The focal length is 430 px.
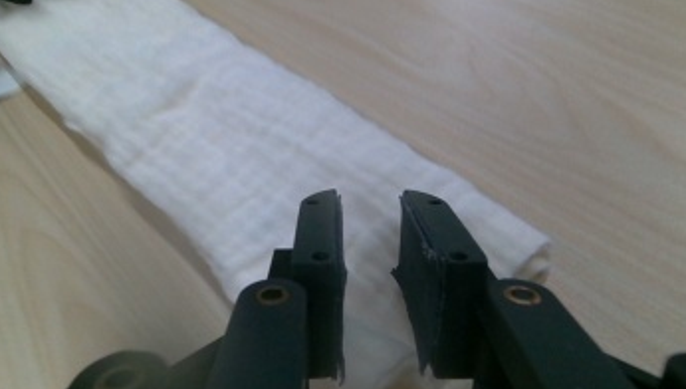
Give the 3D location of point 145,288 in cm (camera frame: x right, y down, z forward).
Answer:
(-6.6, 3.2, 14.2)

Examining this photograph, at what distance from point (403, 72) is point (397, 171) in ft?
0.208

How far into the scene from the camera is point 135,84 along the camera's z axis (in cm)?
18.9

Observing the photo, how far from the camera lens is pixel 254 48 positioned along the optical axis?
203mm

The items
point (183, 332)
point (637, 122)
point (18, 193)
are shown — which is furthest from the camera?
point (18, 193)

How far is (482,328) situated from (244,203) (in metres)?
0.094

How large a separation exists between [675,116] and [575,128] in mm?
34

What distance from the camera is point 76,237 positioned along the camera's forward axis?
0.158m

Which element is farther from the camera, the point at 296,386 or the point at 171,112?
the point at 171,112

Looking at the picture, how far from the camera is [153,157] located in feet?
0.547

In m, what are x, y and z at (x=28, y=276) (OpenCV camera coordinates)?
(-0.113, 0.030, 0.151)

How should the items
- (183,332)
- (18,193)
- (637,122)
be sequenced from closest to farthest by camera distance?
(183,332) < (637,122) < (18,193)

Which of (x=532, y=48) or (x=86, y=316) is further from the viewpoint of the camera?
(x=532, y=48)

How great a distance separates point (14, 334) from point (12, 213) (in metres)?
0.054

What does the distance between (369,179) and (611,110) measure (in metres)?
0.094

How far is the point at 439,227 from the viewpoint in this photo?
0.084 metres

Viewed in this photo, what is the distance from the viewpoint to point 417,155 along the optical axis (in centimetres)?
14.2

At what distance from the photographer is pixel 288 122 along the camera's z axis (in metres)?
0.167

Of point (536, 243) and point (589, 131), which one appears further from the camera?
point (589, 131)

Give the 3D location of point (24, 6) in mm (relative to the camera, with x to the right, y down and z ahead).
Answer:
(-165, -97, 219)

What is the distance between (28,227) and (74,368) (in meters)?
0.065

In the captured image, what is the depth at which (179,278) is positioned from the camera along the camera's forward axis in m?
0.143

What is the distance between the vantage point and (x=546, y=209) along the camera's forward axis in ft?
0.457
